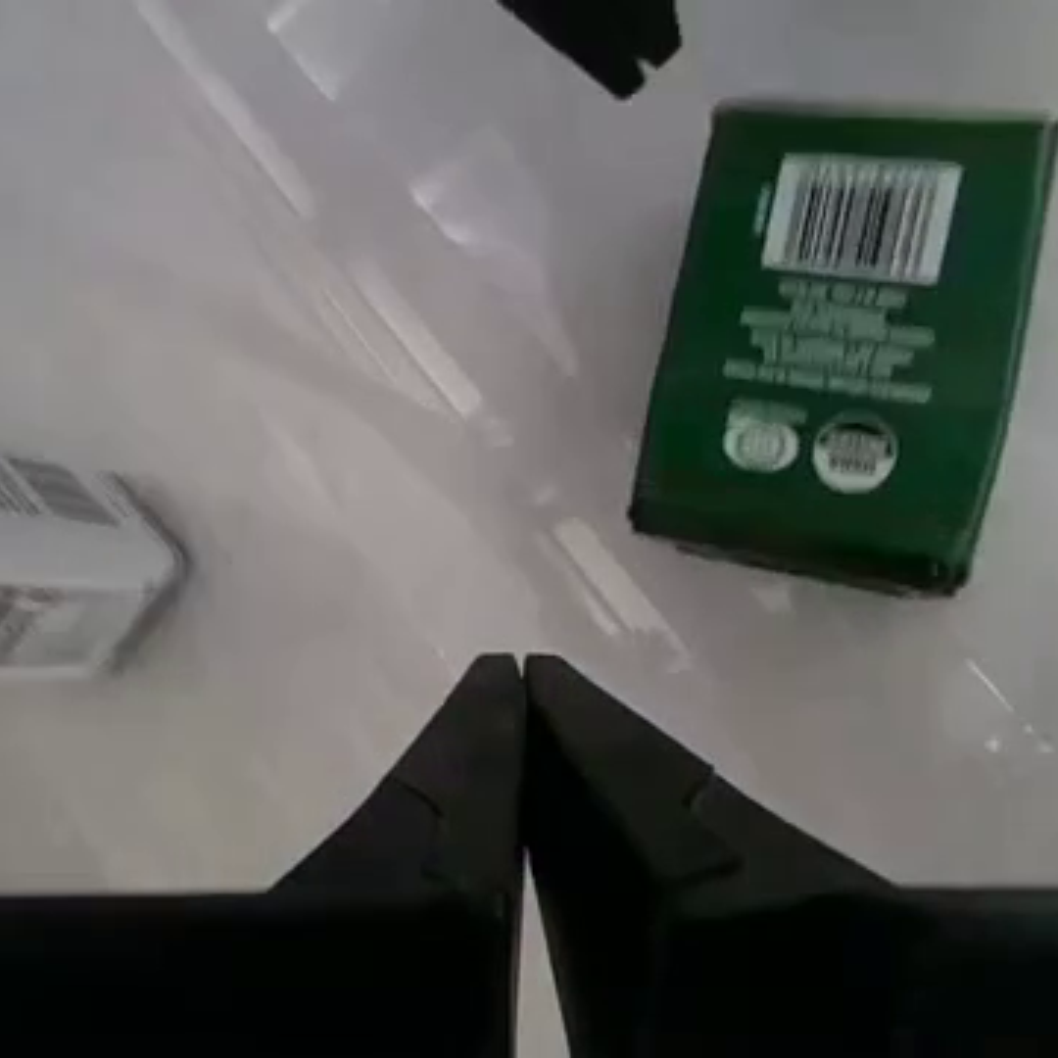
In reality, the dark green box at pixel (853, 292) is 5.7 cm wide.
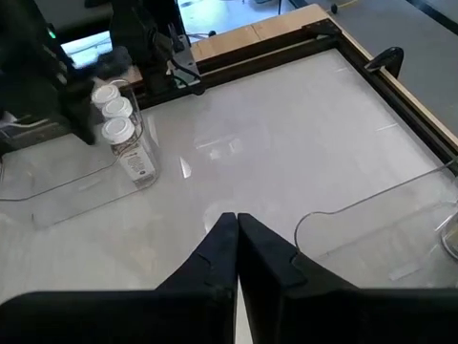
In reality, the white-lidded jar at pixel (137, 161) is 4.3 cm wide.
